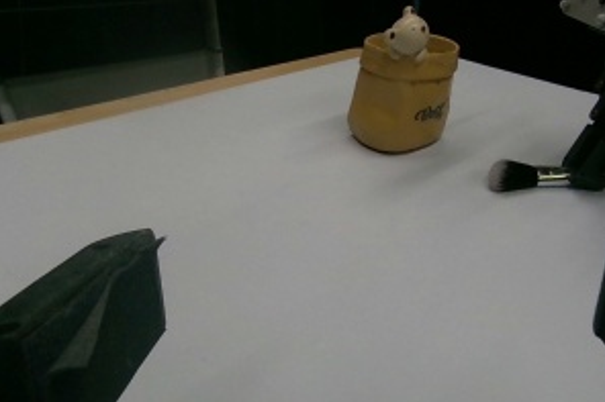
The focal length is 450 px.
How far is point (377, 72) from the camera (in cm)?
33.0
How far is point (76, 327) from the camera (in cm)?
6.2
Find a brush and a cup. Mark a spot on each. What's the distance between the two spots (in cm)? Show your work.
Brush: at (516, 176), depth: about 31.0 cm
Cup: at (401, 98), depth: about 33.1 cm
Gap across the image: about 9.8 cm
Depth gap = 33.1 - 31.0 = 2.1 cm
Total distance = sqrt(gap across the image^2 + depth gap^2) = sqrt(9.8^2 + 2.1^2) = 10.0 cm
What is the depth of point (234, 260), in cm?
24.7
